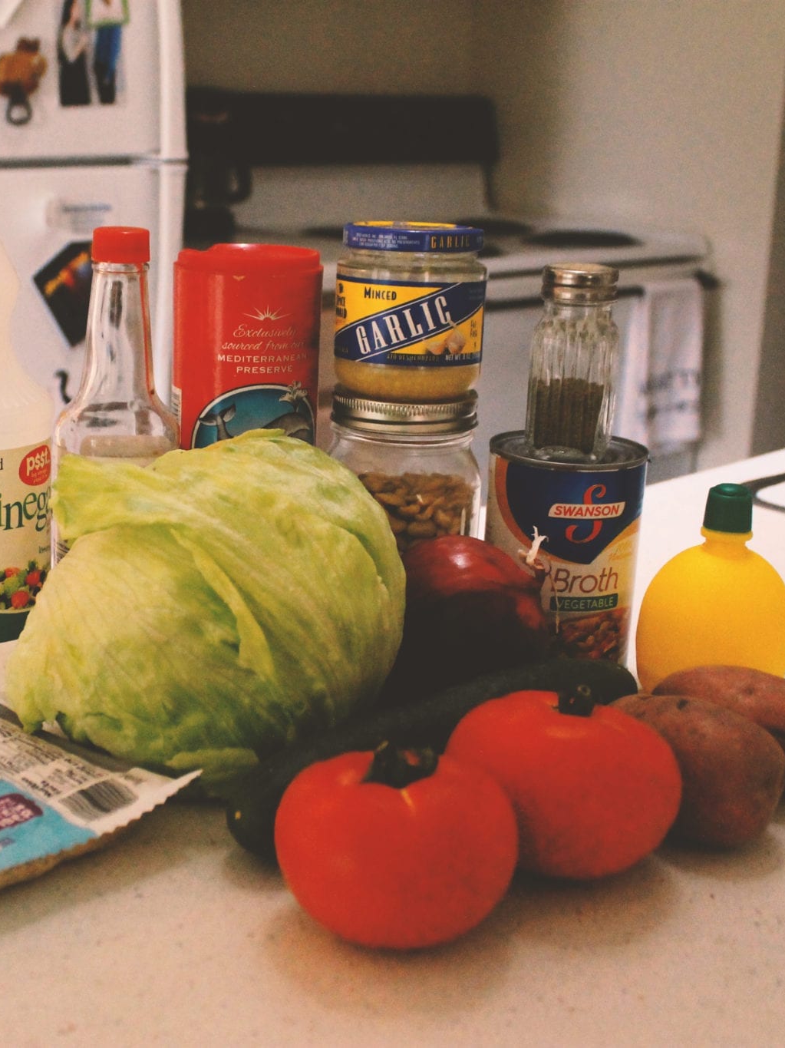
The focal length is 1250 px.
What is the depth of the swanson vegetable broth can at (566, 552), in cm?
78.2
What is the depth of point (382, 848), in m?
0.539
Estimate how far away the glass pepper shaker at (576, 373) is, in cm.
81.5
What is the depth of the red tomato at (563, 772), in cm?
59.4
